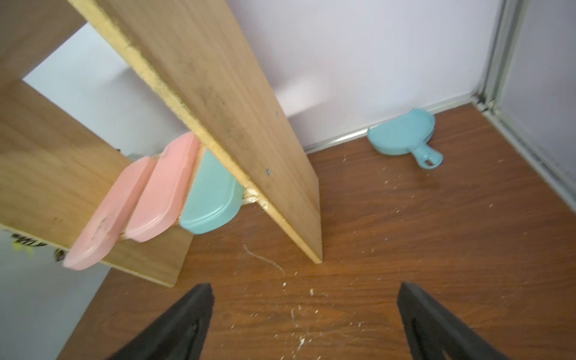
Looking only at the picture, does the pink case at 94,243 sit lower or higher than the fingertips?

higher

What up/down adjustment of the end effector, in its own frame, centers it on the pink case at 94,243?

12.5 cm down

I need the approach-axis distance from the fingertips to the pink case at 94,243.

16.7 cm

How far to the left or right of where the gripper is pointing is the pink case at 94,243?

31.0 cm to the left

